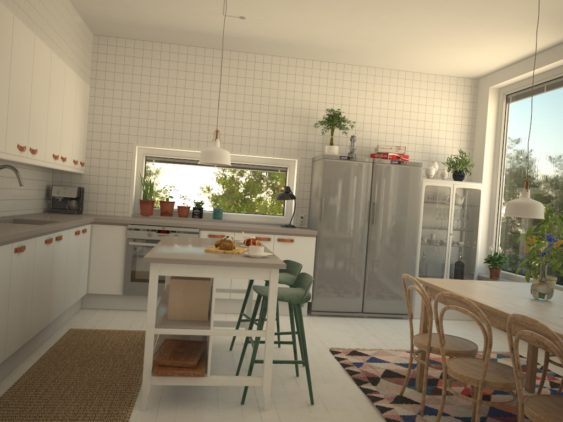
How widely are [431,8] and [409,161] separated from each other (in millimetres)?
1788

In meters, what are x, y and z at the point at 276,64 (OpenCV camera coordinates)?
(-0.05, -1.66, 5.65)

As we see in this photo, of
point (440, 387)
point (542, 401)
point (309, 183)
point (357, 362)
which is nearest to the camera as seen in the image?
point (542, 401)

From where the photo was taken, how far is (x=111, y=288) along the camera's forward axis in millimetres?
4891

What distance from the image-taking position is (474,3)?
3872 millimetres

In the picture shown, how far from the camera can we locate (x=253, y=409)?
2835 mm

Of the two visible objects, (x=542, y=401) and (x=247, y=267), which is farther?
(x=247, y=267)

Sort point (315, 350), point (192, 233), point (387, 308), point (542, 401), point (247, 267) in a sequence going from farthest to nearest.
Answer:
1. point (387, 308)
2. point (192, 233)
3. point (315, 350)
4. point (247, 267)
5. point (542, 401)

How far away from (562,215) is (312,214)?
97.2 inches

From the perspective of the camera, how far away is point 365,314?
536 cm

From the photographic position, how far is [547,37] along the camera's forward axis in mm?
4496

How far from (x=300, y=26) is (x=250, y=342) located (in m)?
3.05

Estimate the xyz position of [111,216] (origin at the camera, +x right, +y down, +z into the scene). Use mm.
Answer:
(-1836, 95, 5279)

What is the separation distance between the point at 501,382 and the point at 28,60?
366 cm

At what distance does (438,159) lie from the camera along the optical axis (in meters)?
5.99

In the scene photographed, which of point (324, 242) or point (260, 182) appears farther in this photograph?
point (260, 182)

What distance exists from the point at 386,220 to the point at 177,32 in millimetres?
2991

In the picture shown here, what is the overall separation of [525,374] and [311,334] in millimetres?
1814

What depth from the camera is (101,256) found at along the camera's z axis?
487 centimetres

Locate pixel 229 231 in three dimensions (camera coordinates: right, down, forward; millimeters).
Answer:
(-540, 246, 5067)

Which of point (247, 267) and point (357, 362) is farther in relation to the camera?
point (357, 362)

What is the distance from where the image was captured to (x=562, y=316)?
7.77ft

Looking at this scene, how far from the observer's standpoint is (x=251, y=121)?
221 inches
